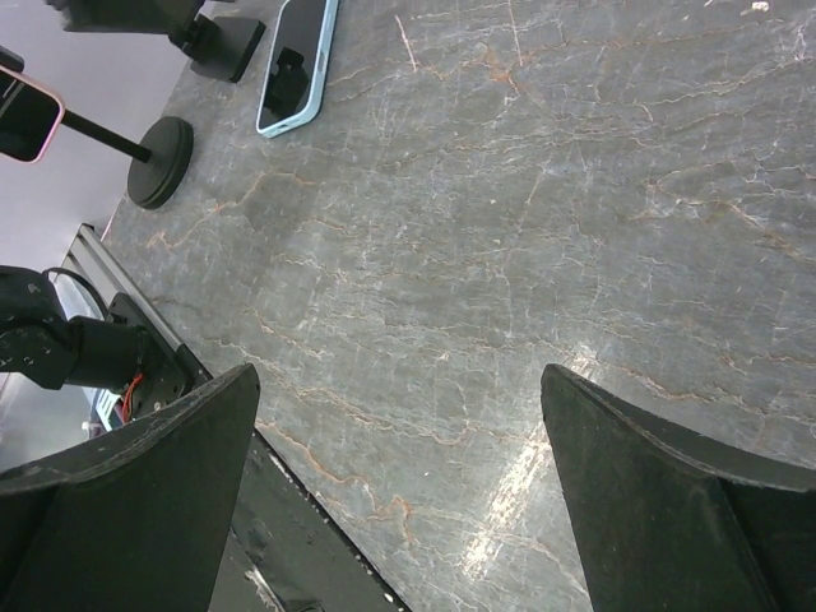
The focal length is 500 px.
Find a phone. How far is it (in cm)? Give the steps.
Pixel: (32, 111)
Opposite edges: (32, 80), (32, 162)
Span in the image = 162 - 80 = 82 px
Physical span ≈ 7.1 cm
Distance from the camera = focal length × physical span / span in the image = 500 × 7.1 / 82 = 43.3 cm
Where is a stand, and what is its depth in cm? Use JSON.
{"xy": [162, 153], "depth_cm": 55.2}
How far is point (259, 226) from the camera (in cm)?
43.4
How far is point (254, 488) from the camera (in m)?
0.354
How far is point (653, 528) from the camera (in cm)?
8.3
